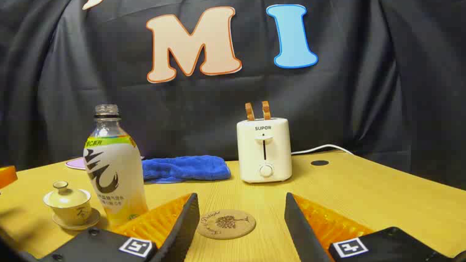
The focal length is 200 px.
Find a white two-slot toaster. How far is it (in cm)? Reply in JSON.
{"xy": [264, 149], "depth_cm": 46.1}
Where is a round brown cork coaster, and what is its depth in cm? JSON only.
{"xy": [225, 224], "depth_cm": 26.7}
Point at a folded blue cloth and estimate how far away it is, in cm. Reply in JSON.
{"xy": [185, 170], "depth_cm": 51.1}
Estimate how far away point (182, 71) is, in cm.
73.3
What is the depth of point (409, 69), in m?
0.652
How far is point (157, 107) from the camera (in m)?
0.760
